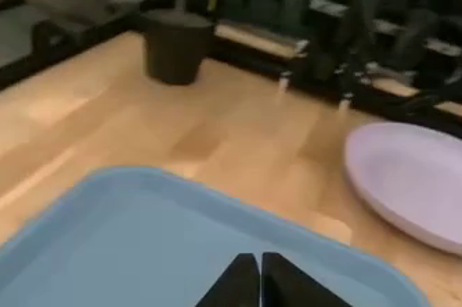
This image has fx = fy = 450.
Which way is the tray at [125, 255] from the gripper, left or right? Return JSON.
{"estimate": "left"}
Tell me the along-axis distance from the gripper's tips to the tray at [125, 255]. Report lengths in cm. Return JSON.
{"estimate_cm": 25.8}
